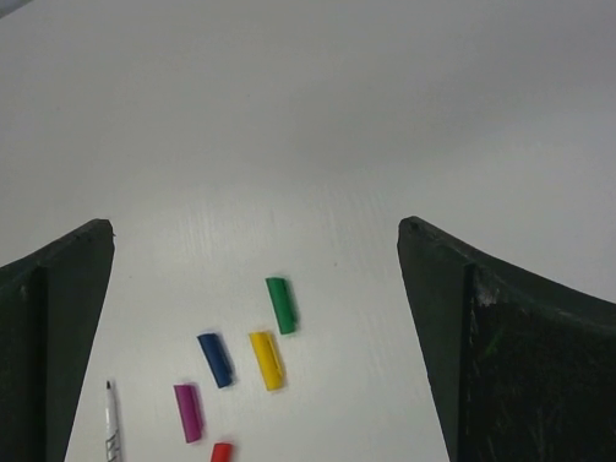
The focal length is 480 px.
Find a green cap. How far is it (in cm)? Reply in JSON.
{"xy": [278, 286], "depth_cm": 35.4}
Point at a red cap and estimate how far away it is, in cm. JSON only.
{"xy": [227, 446], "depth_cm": 34.3}
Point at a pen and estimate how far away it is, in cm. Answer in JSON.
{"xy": [112, 414], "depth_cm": 38.9}
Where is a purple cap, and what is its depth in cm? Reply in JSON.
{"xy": [189, 402], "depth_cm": 36.1}
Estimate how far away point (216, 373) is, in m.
0.356
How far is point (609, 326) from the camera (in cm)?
6.5
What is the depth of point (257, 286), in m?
0.369
